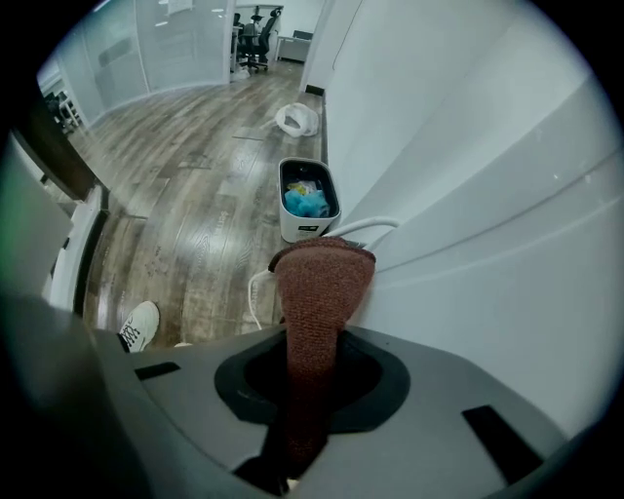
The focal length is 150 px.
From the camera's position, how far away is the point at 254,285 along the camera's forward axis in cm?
45.2

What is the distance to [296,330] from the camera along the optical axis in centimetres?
7.9

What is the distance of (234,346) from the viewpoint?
61mm

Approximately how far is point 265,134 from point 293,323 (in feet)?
3.37

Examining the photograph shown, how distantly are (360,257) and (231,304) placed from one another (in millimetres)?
464

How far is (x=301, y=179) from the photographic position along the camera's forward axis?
0.48 m

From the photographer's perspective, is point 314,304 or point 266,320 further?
point 266,320

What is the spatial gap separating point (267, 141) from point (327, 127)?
1.269ft

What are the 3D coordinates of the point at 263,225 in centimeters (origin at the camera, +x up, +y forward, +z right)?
(9.2, 52.9, -19.2)

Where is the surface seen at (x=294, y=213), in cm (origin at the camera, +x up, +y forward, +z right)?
(9.8, 38.9, -5.4)

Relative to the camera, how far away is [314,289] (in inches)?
3.34

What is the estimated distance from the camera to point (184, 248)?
0.42m

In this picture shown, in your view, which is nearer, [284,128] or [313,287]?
[313,287]

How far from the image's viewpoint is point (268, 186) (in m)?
0.60

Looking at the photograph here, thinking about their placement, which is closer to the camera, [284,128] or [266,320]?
[266,320]

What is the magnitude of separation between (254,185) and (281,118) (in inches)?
23.89

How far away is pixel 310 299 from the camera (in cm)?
8.3

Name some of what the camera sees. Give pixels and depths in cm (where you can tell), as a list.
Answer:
- dispenser [487, 195]
- reddish-brown cloth [321, 291]: 8.4 cm
